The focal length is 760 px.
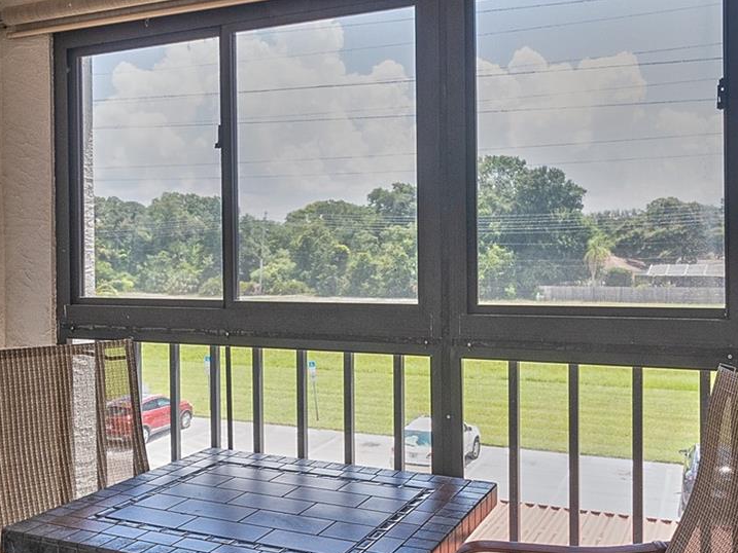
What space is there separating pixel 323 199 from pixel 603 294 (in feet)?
3.14

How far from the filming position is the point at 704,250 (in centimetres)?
206

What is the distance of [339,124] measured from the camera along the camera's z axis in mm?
2542

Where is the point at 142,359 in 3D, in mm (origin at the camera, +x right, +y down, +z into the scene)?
(-854, 319, 2855)

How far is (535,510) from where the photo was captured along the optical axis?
231cm

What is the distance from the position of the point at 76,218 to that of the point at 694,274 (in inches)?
87.5

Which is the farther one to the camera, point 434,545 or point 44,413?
point 44,413

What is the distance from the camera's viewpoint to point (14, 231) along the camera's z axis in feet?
9.88

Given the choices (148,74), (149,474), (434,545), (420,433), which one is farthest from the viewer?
(148,74)

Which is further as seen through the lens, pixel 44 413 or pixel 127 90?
pixel 127 90

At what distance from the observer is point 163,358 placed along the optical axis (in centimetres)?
283

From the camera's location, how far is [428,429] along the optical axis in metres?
2.38

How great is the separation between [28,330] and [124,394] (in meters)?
0.97

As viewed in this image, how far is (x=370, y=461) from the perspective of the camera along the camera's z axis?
8.32ft

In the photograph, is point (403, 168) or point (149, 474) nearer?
point (149, 474)

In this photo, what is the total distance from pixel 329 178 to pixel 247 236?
1.22 feet

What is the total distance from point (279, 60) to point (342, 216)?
580 mm

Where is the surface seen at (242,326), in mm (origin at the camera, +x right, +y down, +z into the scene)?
(-440, 180, 2639)

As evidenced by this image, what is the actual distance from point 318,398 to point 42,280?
1215 mm

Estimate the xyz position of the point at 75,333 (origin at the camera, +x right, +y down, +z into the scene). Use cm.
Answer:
(-113, 23, 292)

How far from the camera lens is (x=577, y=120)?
7.24 feet

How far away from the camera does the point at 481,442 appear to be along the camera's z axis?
2328mm

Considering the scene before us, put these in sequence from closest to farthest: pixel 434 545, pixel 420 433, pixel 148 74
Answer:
pixel 434 545 < pixel 420 433 < pixel 148 74
